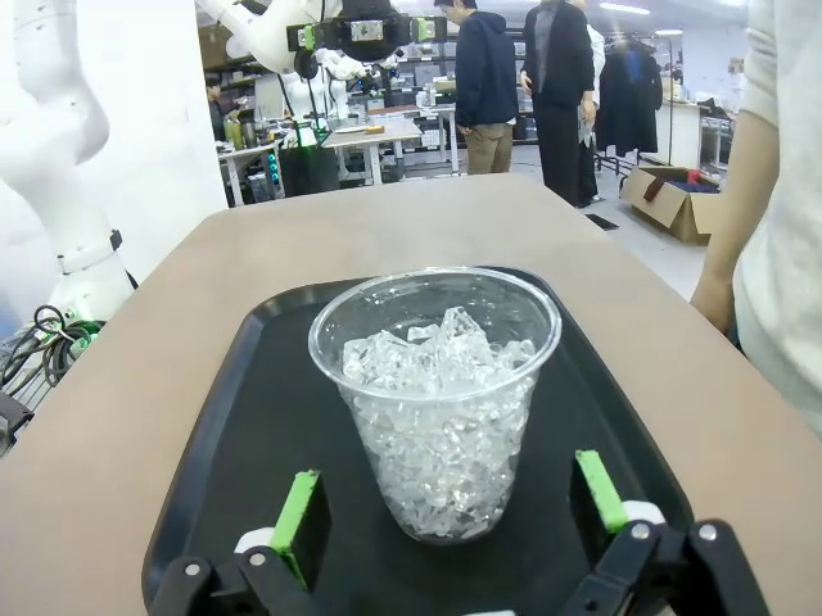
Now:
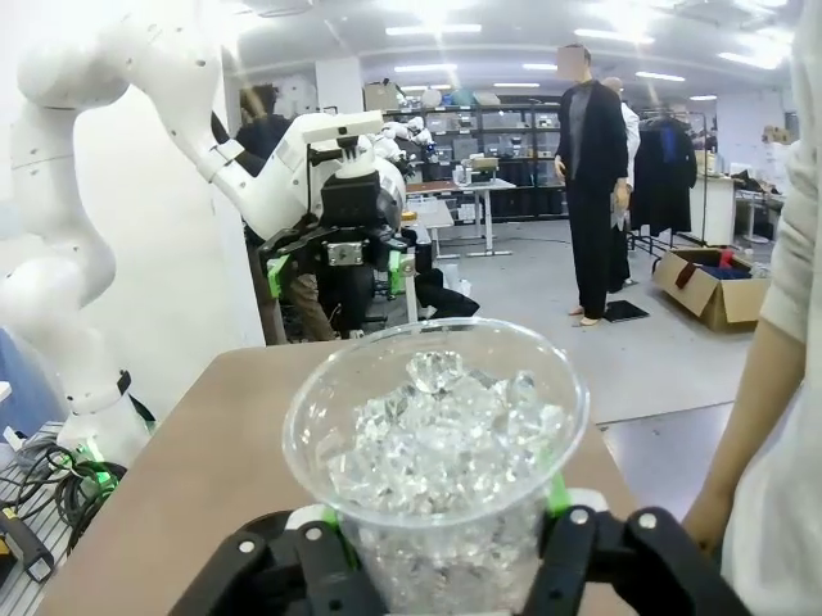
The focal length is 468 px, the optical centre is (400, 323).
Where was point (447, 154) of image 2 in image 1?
[409, 81]
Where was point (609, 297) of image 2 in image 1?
[578, 211]
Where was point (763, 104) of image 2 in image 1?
[730, 38]
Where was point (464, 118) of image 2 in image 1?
[425, 46]
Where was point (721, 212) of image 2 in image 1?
[687, 137]
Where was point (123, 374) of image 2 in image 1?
[115, 232]
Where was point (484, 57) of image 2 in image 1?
out of view
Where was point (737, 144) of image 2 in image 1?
[703, 77]
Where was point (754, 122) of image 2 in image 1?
[720, 54]
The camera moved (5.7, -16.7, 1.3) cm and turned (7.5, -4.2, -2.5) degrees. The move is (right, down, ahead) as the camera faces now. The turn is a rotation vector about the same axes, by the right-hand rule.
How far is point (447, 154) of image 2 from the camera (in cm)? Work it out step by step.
Match in image 1: (409, 81)
Lens distortion: too large to triangulate
Depth ≈ 598.2 cm
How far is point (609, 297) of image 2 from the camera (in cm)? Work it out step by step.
Match in image 1: (578, 211)
Lens distortion: too large to triangulate
Depth ≈ 360.3 cm
